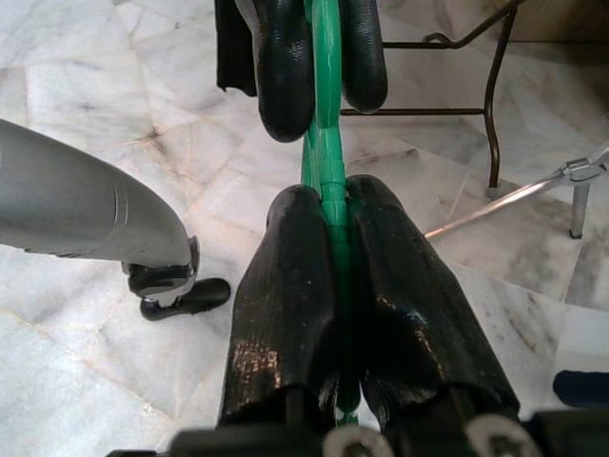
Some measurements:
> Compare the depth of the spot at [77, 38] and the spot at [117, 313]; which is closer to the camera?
The spot at [117, 313]
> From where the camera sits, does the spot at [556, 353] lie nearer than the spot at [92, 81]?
Yes
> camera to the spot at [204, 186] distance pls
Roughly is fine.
About 944 millimetres
